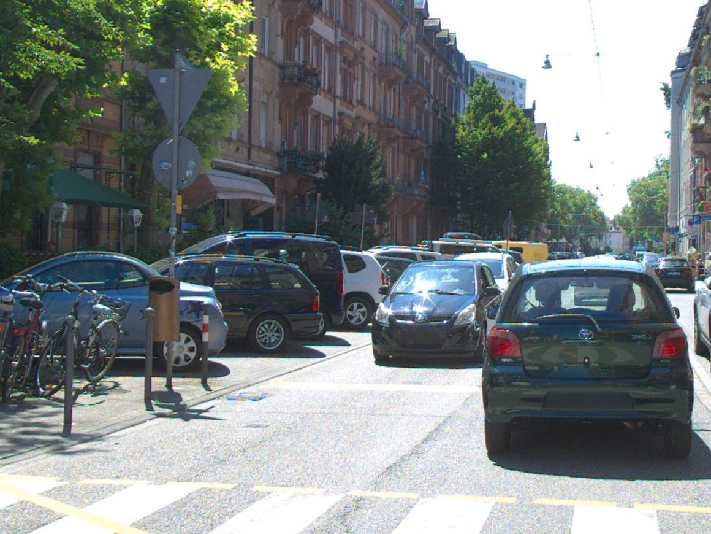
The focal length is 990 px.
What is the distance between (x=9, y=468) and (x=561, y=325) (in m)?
4.22

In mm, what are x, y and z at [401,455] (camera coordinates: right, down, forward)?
(362, 1399, 7750)

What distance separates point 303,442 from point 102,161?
22.3 metres

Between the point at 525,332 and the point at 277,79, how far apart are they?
3614 centimetres

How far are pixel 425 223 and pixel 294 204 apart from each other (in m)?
29.8

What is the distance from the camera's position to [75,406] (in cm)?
1011

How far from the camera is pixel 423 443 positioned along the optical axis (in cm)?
829

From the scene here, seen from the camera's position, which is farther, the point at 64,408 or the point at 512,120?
the point at 512,120

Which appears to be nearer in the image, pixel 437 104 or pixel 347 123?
pixel 347 123

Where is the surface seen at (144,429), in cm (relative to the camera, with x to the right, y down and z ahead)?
(-192, 142, 925)

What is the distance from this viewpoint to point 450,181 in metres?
72.7

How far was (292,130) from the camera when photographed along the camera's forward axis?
44434 millimetres

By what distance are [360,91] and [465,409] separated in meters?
45.6

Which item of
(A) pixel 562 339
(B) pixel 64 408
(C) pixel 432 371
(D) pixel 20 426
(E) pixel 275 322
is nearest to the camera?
(A) pixel 562 339

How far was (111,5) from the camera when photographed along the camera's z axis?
49.9 feet

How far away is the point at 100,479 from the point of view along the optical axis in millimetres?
7131

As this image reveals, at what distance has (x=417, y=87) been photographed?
227 ft

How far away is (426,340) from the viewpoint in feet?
48.2

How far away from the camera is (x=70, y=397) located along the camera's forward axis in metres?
10.7

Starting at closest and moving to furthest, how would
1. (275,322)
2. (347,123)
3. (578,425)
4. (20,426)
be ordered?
(578,425)
(20,426)
(275,322)
(347,123)

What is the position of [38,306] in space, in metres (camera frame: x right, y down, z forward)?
(-3.32, 0.39, 10.70)

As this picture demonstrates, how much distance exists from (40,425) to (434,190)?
59928 millimetres
